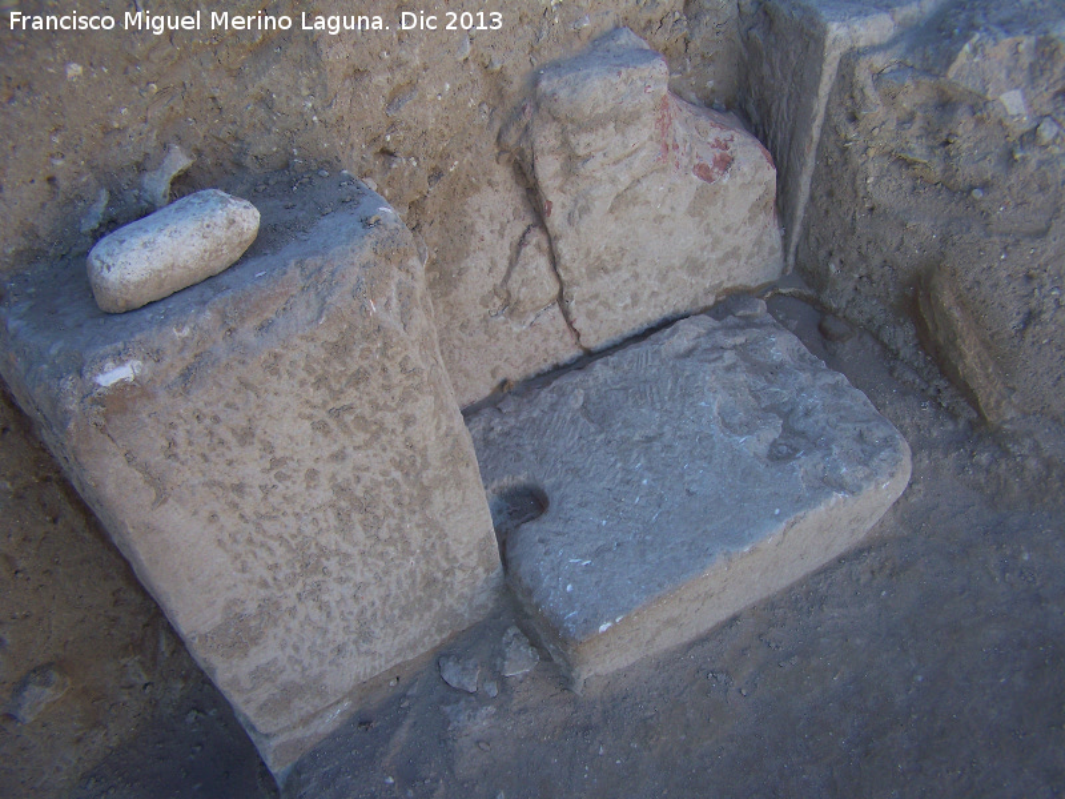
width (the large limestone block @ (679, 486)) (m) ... 0.62
